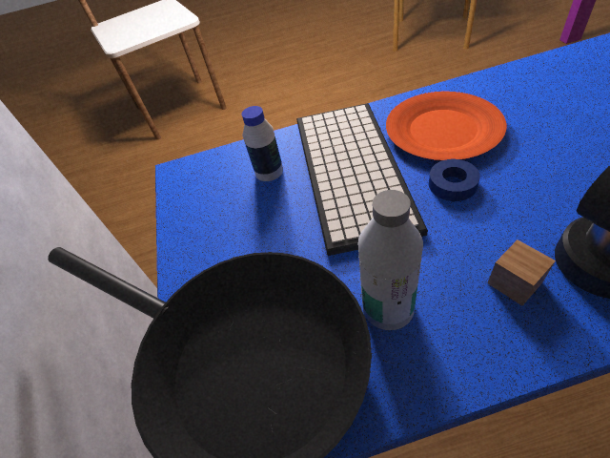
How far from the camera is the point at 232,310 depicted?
0.47 meters

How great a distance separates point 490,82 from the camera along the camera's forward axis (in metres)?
0.69

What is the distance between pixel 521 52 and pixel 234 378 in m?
2.27

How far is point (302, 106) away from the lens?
6.566ft

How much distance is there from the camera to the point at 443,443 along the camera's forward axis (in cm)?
95.5

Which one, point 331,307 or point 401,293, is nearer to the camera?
point 401,293

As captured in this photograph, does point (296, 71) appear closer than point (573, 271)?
No

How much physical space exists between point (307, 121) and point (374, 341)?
0.40m

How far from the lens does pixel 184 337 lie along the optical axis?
446mm

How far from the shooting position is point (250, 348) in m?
0.43

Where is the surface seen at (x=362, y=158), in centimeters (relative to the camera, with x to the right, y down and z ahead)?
(8.8, -10.7, 59.0)

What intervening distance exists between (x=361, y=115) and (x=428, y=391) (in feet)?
1.47

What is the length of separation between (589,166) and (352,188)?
1.066 ft

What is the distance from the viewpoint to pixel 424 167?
57.9cm

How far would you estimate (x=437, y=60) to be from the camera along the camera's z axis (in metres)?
2.09

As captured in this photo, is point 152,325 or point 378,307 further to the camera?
point 152,325

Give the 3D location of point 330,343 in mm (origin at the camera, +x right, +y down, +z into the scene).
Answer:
(27, 124, 421)
